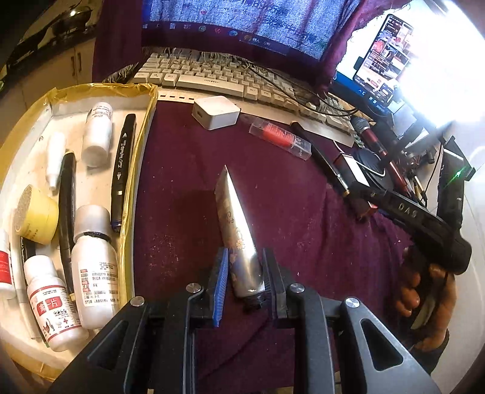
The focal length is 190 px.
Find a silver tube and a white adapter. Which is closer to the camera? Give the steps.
Silver tube: pixel (236, 230), depth ≈ 12.6 cm
White adapter: pixel (215, 112), depth ≈ 19.8 cm
Compare the depths: 12.6 < 19.8
Closer to the camera: silver tube
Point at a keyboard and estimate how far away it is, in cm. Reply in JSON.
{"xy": [212, 75], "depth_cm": 24.1}
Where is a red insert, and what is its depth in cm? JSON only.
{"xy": [278, 138], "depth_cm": 22.5}
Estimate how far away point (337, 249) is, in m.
0.174
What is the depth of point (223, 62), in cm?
26.1
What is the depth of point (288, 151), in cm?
23.3
